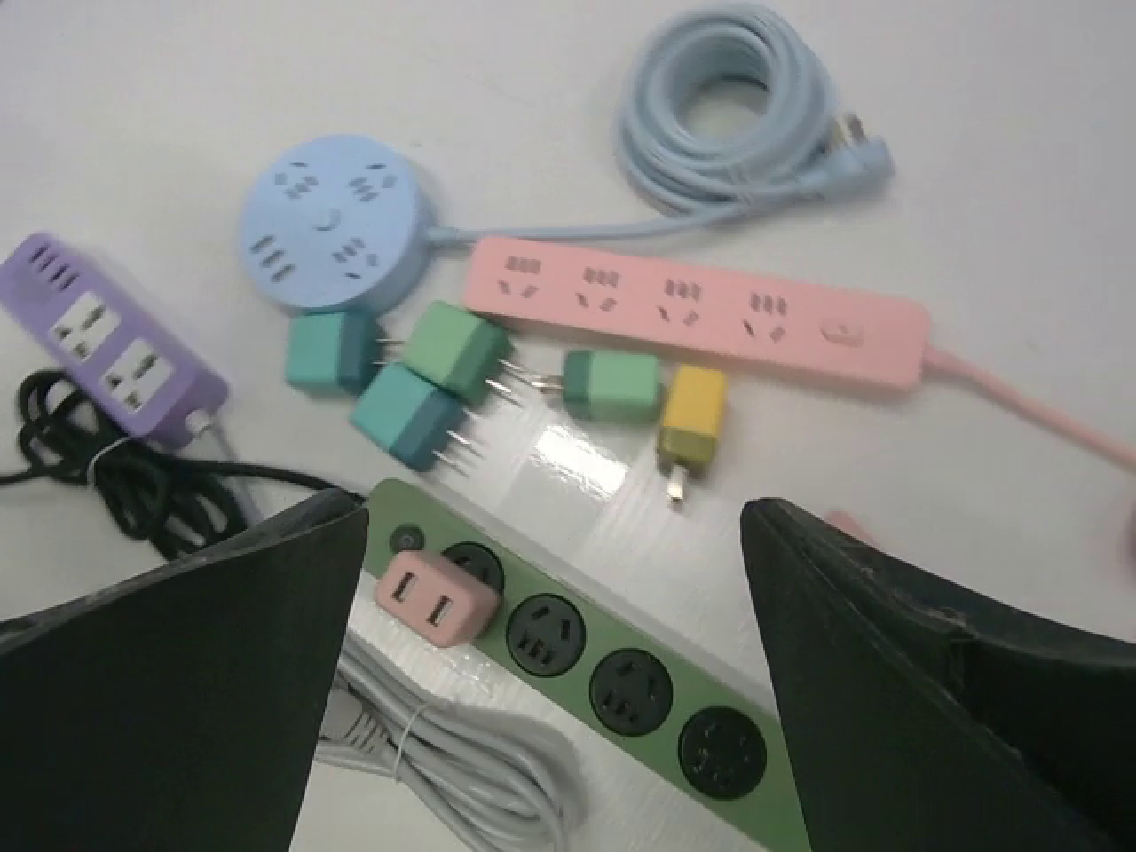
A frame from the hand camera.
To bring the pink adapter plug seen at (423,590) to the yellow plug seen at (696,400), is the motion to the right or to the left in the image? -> Right.
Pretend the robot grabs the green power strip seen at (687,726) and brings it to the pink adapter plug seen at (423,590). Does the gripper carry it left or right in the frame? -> Left.
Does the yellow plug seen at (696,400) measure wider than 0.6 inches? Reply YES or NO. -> YES.
